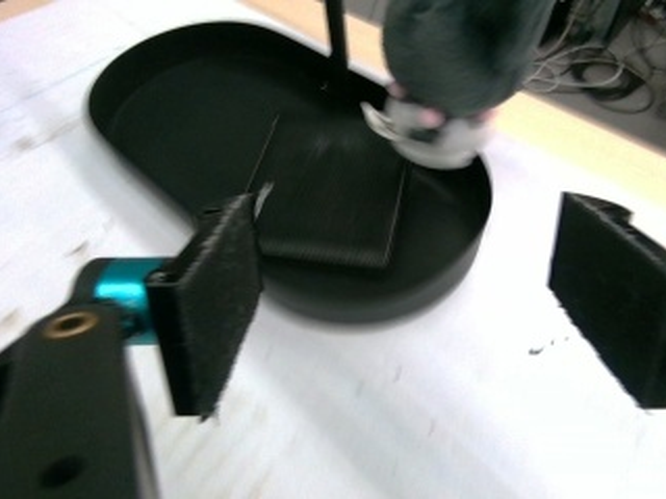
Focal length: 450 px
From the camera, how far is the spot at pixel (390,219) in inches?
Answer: 9.8 in
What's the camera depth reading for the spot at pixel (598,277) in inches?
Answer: 3.6 in
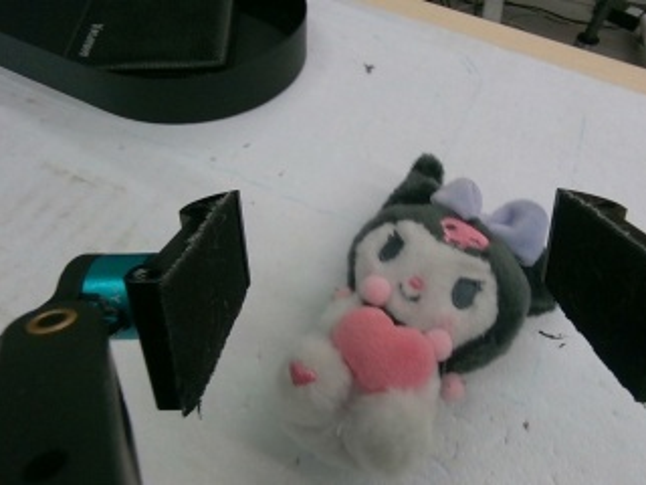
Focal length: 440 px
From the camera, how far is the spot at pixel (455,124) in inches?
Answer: 10.3 in
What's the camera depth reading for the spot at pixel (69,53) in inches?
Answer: 10.6 in
